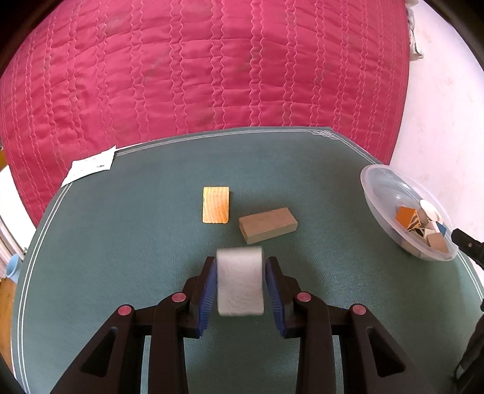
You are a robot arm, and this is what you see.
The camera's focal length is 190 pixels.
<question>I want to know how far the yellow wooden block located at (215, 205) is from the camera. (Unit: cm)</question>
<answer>21.2 centimeters</answer>
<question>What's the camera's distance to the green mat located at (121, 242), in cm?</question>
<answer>18.6 centimeters</answer>
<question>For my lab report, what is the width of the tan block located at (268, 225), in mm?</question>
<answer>30 millimeters</answer>
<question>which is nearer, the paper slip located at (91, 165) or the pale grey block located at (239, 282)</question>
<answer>the pale grey block</answer>
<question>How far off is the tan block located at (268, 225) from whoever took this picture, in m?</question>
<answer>0.194 meters</answer>
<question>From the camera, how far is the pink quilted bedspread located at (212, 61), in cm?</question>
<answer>34.3 centimeters</answer>
